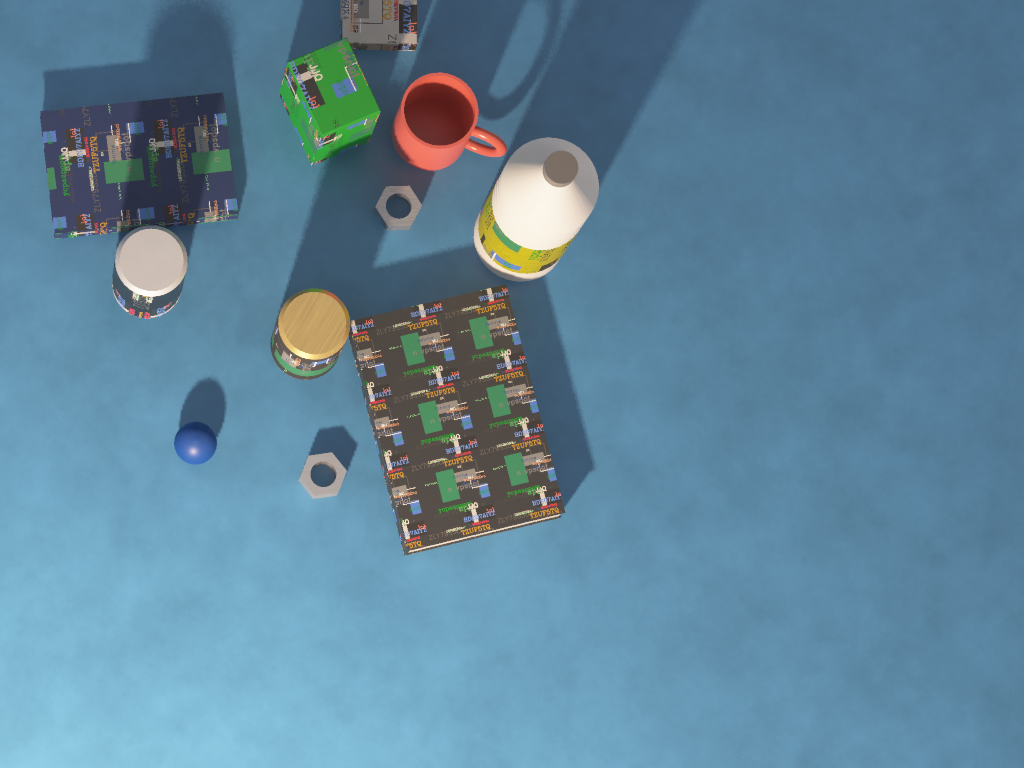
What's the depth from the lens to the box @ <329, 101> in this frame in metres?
3.98m

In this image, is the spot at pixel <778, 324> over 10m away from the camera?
no

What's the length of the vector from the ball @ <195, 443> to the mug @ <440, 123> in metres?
0.39m

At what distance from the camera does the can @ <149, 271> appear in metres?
3.95m

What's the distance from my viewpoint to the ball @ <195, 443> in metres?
4.01m

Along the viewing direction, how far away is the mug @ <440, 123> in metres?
4.12m

